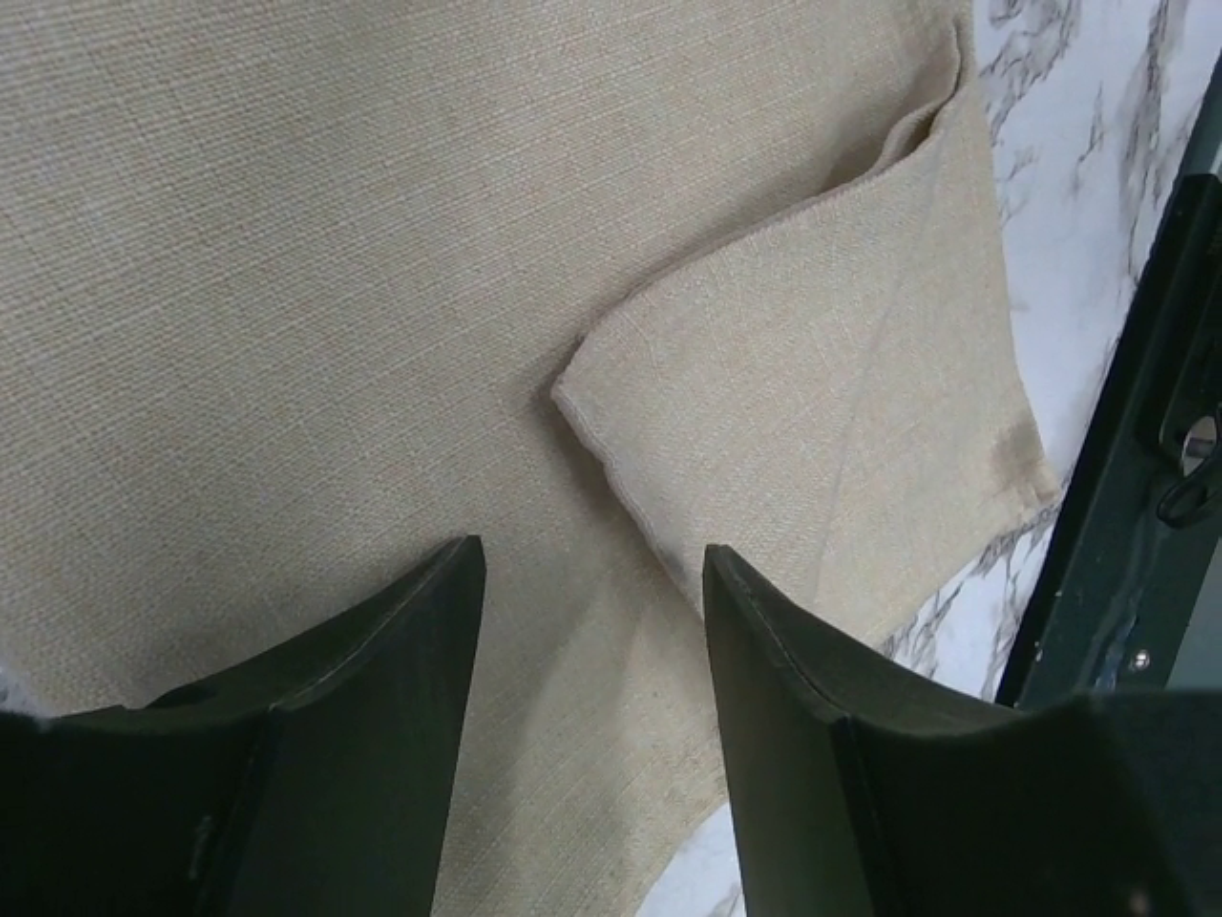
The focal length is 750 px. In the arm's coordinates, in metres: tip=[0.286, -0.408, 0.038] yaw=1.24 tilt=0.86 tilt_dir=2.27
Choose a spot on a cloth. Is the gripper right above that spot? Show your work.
Cloth: at (316, 239)
Going straight down, the gripper lands at: (550, 544)
Gap right in the picture ~ -0.045 m
Gap up in the picture ~ 0.061 m
Picture right, in the arm's axes = (cos(yaw), sin(yaw)) = (cos(1.24), sin(1.24)) = (0.325, 0.946)
Picture up, in the arm's axes = (-sin(yaw), cos(yaw)) = (-0.946, 0.325)
Move = gap right * picture right + gap up * picture up = -0.045 * (0.325, 0.946) + 0.061 * (-0.946, 0.325) = (-0.072, -0.023) m
Target = tip + move = (0.286, -0.408) + (-0.072, -0.023) = (0.214, -0.431) m
Distance to move = sqrt((-0.072)**2 + (-0.023)**2) = 0.076 m
Lined up (within 0.02 m)? 0.076 >= 0.02, so no
